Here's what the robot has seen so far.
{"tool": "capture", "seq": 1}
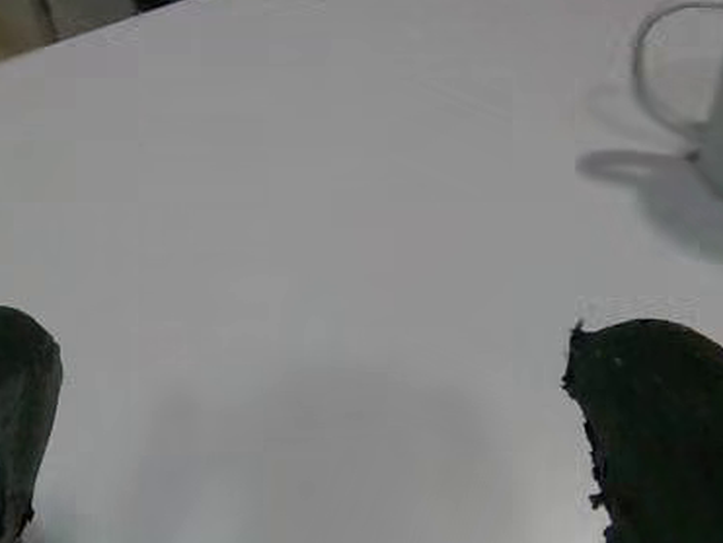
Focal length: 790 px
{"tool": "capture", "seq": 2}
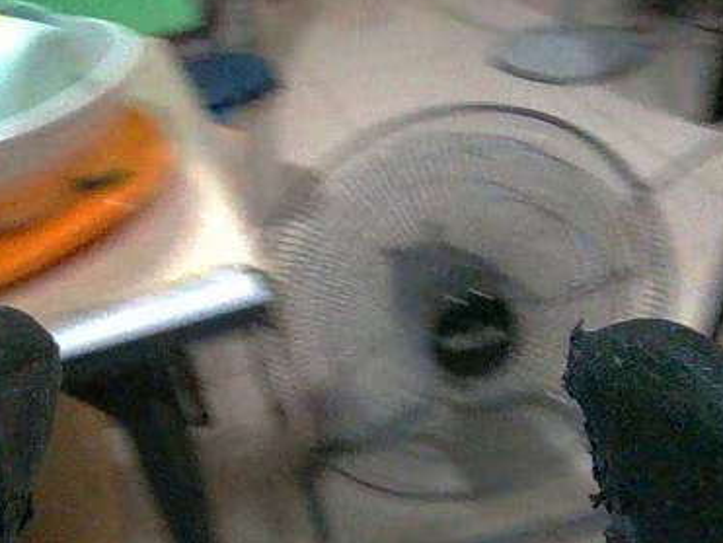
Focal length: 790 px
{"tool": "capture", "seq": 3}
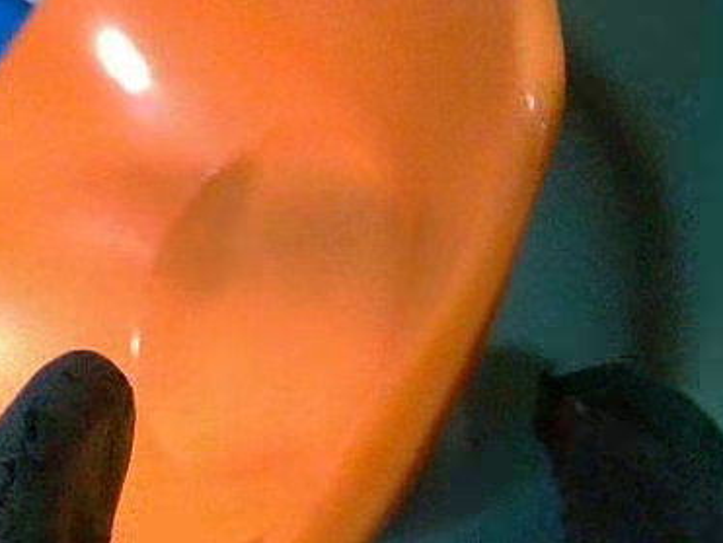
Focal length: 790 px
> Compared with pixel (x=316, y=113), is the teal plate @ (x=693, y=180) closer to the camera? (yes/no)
yes
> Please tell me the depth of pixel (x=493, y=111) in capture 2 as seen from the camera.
78.4 cm
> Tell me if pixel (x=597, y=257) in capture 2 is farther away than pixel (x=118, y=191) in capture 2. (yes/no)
yes
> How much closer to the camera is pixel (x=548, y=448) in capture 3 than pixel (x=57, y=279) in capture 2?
22.5 cm
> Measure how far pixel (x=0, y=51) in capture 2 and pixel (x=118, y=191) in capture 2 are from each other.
7.7 cm
